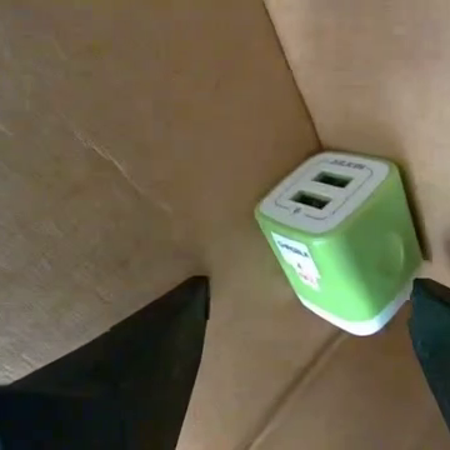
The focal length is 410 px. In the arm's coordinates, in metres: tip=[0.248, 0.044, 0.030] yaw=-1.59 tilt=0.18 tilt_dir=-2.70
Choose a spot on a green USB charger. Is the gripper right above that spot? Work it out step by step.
Green USB charger: pixel (341, 241)
Where the gripper would land: (307, 289)
Offset right in the picture ≈ 0.007 m
Offset up in the picture ≈ 0.020 m
Picture right, in the arm's axes = (cos(yaw), sin(yaw)) = (cos(-1.59), sin(-1.59)) = (-0.019, -1.000)
Picture up, in the arm's axes = (-sin(yaw), cos(yaw)) = (1.000, -0.019)
Move = offset right × picture right + offset up × picture up = 0.007 × (-0.019, -1.000) + 0.020 × (1.000, -0.019) = (0.020, -0.007) m
New position = tip + move = (0.248, 0.044) + (0.020, -0.007) = (0.268, 0.037) m
Distance to move = √(0.020² + (-0.007)²) = 0.021 m
Lined up (within 0.02 m)? 0.021 ≥ 0.02, so no
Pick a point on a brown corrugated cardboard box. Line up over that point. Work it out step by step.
Brown corrugated cardboard box: pixel (61, 150)
Where the gripper would land: (307, 289)
Offset right in the picture ≈ -0.053 m
Offset up in the picture ≈ 0.042 m
Picture right, in the arm's axes = (cos(yaw), sin(yaw)) = (cos(-1.59), sin(-1.59)) = (-0.019, -1.000)
Picture up, in the arm's axes = (-sin(yaw), cos(yaw)) = (1.000, -0.019)
Move = offset right × picture right + offset up × picture up = -0.053 × (-0.019, -1.000) + 0.042 × (1.000, -0.019) = (0.043, 0.052) m
New position = tip + move = (0.248, 0.044) + (0.043, 0.052) = (0.291, 0.096) m
Distance to move = √(0.043² + 0.052²) = 0.067 m
Lined up before moving (within 0.02 m)? 0.067 ≥ 0.02, so no
